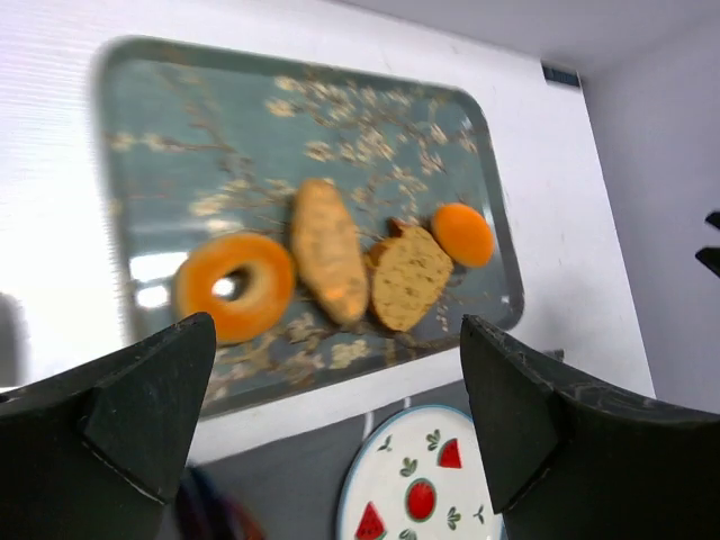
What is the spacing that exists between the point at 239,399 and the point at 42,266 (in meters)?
0.17

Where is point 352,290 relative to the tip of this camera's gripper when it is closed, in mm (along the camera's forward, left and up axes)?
(243, -6, 2)

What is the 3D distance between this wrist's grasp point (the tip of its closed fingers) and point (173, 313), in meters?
0.24

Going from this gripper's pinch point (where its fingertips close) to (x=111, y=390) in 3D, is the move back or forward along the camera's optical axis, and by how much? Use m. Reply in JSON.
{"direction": "back", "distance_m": 0.062}

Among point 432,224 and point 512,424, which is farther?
point 432,224

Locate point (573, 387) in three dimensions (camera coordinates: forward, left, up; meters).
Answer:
(0.084, -0.043, -0.022)

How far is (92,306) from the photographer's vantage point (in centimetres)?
31.7

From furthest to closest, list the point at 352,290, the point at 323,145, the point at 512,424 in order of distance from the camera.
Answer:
the point at 323,145 → the point at 352,290 → the point at 512,424

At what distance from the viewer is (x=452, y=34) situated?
23.26 inches

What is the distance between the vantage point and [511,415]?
0.330 ft

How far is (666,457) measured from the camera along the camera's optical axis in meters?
0.05

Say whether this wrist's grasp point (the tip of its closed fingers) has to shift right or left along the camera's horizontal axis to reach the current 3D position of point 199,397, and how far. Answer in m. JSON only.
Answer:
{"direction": "left", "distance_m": 0.042}

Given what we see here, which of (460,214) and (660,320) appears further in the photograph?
(660,320)

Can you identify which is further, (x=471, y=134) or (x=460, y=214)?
(x=471, y=134)

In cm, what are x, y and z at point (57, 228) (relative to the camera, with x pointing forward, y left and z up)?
(31.3, 21.0, 3.2)

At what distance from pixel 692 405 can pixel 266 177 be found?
2.650 feet

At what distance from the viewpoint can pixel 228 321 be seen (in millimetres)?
330

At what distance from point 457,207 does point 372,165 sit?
10.0 cm

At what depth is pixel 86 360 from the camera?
310 millimetres

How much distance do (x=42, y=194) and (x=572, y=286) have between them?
642mm

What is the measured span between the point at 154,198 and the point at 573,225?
0.59 m

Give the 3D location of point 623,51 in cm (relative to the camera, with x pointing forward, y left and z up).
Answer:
(73.4, -45.8, 37.5)

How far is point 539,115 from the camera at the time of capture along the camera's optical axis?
0.68 metres

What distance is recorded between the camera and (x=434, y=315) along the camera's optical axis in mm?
488

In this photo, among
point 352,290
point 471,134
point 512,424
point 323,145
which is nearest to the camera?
point 512,424

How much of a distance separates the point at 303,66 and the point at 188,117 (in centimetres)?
13.9

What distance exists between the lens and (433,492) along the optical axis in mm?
442
